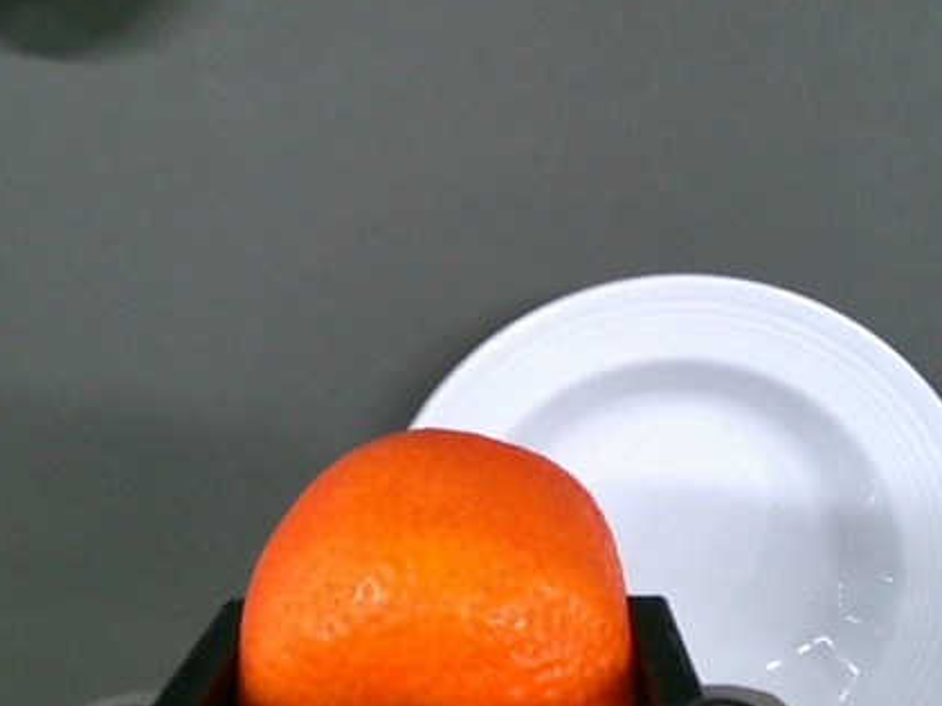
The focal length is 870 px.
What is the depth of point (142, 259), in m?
0.345
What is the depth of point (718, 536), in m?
0.339
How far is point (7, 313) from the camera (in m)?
0.353
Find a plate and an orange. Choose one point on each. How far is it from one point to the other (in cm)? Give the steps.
Plate: at (767, 471), depth ~ 33.2 cm
Orange: at (435, 644), depth ~ 11.9 cm
Difference in the image plane ~ 11.0 cm
Depth difference = 33.2 - 11.9 = 21.3 cm
Straight-line distance = sqrt(difference in the image plane**2 + depth difference**2) = sqrt(11.0**2 + 21.3**2) = 24.0 cm
